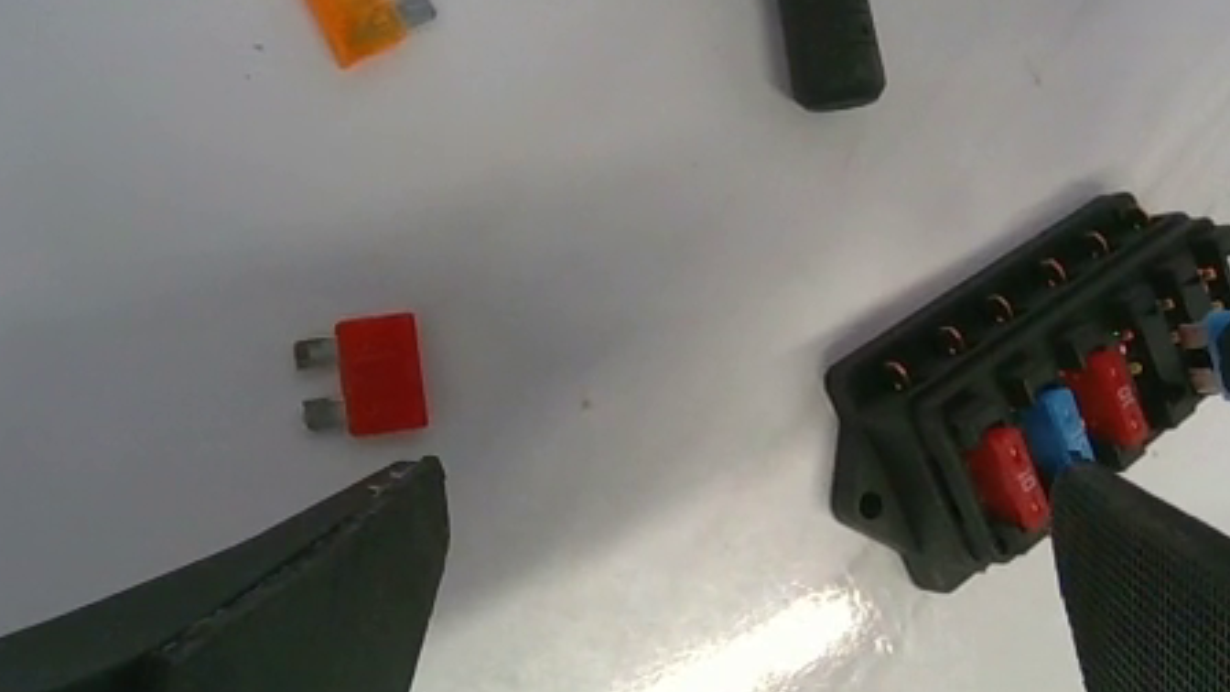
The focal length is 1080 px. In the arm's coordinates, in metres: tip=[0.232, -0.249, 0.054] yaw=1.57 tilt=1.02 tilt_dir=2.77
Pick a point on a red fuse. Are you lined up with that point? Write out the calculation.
Red fuse: at (1006, 479)
Where the gripper would land, going straight down: (575, 458)
Offset right in the picture ≈ 0.069 m
Offset up in the picture ≈ -0.005 m
Picture right, in the arm's axes = (cos(yaw), sin(yaw)) = (cos(1.57), sin(1.57)) = (0.001, 1.000)
Picture up, in the arm's axes = (-sin(yaw), cos(yaw)) = (-1.000, 0.001)
Move = offset right × picture right + offset up × picture up = 0.069 × (0.001, 1.000) + (-0.005) × (-1.000, 0.001) = (0.005, 0.069) m
Goal = tip + move = (0.232, -0.249) + (0.005, 0.069) = (0.237, -0.180) m
Distance to move = √(0.005² + 0.069²) = 0.069 m
Lined up (within 0.02 m)? 0.069 ≥ 0.02, so no
